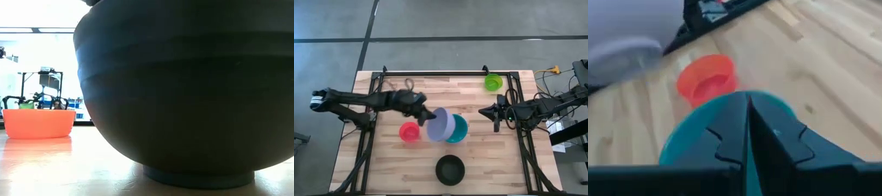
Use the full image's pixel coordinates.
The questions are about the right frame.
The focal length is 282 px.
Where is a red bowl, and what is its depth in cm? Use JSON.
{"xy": [709, 77], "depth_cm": 58.6}
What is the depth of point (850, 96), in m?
0.430
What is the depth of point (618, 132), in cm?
56.6
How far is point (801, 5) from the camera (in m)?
0.678
